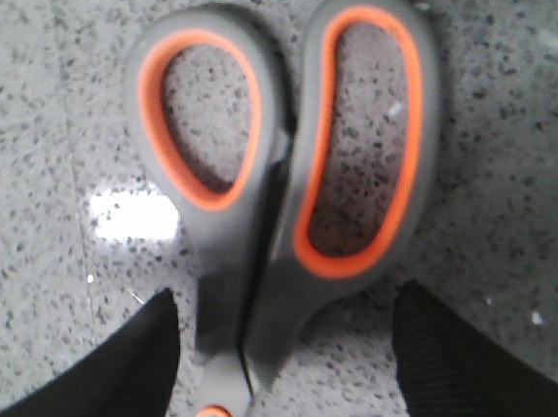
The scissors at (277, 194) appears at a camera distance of 121mm.
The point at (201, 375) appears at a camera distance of 144mm.
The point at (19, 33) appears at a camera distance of 129mm.
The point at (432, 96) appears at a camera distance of 108mm.
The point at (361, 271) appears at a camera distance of 118mm.
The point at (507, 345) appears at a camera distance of 128mm.
